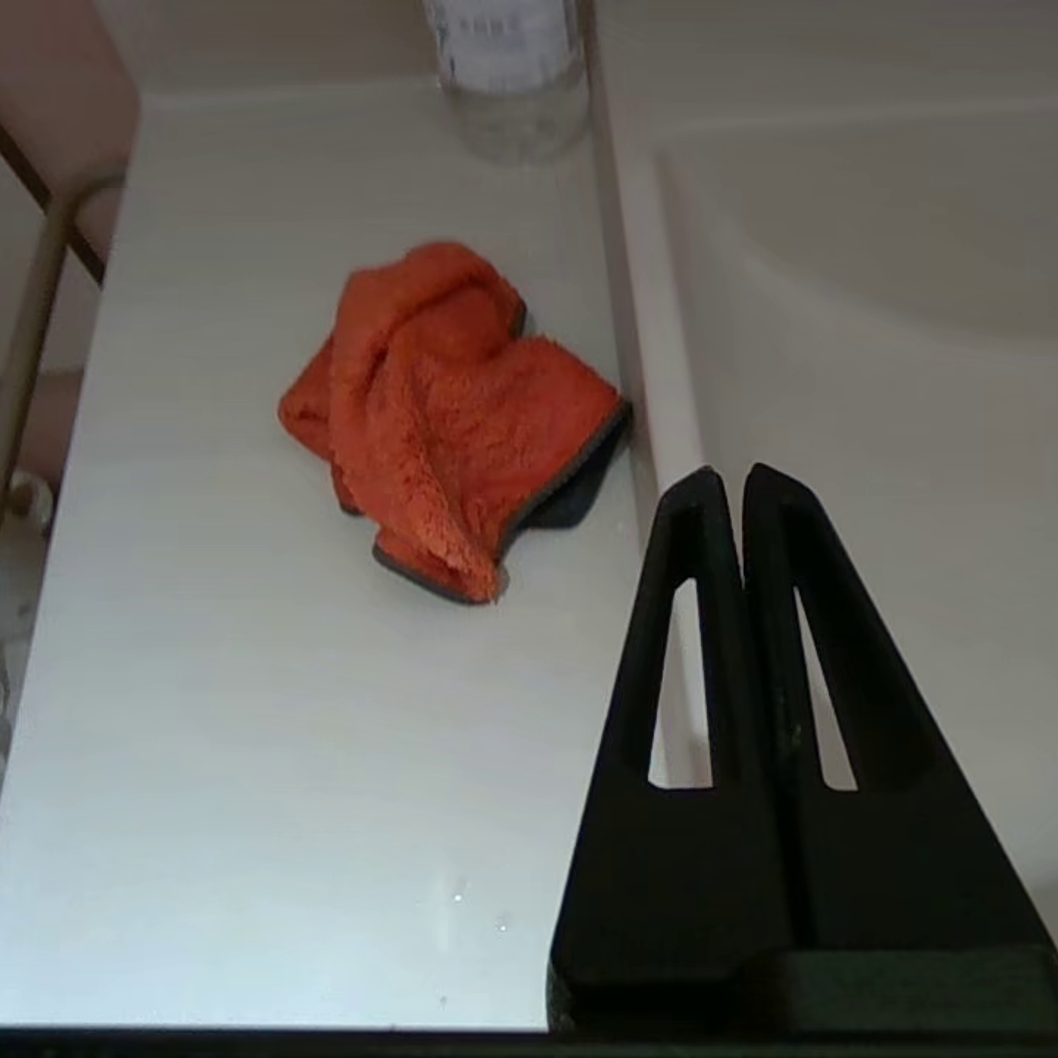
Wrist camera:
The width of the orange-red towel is ten centimetres.
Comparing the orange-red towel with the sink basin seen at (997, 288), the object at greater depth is the sink basin.
